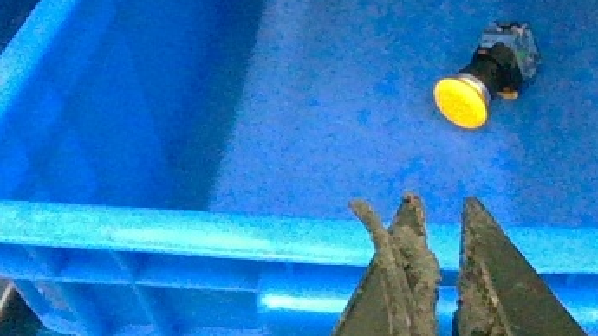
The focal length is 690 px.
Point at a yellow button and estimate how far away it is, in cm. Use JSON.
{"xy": [461, 101], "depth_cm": 45.4}
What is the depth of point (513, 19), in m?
0.553
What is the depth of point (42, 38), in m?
0.276
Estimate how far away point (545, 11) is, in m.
0.563
